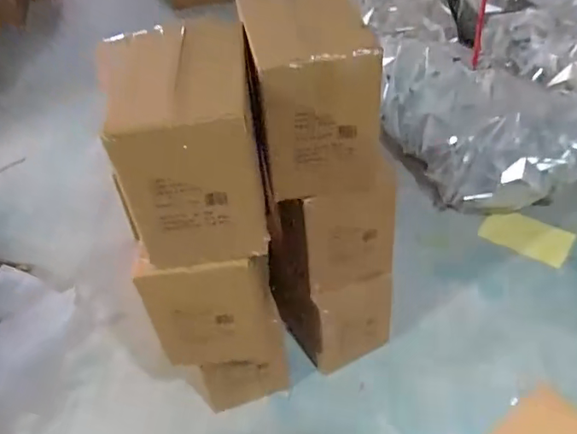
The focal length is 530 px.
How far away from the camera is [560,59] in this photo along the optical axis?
2064 millimetres

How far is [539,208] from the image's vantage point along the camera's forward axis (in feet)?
6.199

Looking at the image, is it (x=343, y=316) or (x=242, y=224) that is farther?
(x=343, y=316)

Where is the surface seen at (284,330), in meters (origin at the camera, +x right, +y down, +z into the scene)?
(-0.010, 0.287, 1.349)

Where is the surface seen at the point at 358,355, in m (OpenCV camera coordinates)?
(0.188, 0.375, 1.440)

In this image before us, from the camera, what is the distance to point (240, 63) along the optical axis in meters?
0.903

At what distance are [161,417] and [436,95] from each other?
4.695ft

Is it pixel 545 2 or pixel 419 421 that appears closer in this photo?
pixel 419 421

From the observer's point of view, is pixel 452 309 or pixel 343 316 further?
pixel 452 309

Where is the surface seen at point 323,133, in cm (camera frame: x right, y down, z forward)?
(6.6, -15.8, 101.3)

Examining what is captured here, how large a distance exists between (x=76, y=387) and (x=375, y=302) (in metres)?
0.904

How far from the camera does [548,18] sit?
2.241m

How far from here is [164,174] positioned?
893 mm

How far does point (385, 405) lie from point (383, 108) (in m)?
1.214

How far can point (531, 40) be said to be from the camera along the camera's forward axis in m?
2.192

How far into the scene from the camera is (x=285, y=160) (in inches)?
40.69

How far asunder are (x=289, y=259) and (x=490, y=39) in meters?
1.667

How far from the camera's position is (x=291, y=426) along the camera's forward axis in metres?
1.393

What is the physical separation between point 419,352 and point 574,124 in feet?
3.211

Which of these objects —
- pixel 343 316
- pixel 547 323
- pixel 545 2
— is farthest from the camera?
pixel 545 2

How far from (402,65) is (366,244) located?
3.501ft

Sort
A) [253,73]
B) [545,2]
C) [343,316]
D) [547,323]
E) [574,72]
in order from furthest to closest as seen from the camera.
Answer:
[545,2]
[574,72]
[547,323]
[343,316]
[253,73]

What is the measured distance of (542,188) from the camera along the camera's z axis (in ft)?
5.814
